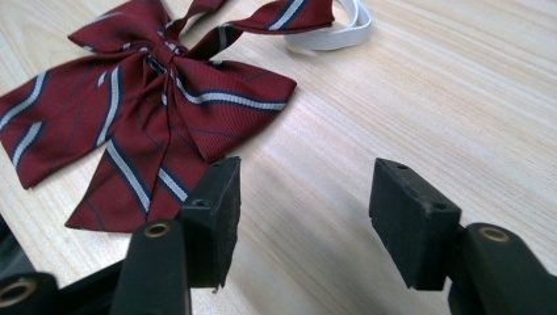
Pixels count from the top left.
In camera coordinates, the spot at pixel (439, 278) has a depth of 0.073 metres.
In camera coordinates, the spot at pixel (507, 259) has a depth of 0.056 metres.
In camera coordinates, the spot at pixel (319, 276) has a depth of 0.113 metres.
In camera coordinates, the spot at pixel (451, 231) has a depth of 0.068 metres.
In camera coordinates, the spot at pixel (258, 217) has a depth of 0.125 metres.
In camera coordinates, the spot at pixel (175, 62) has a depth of 0.140 metres.
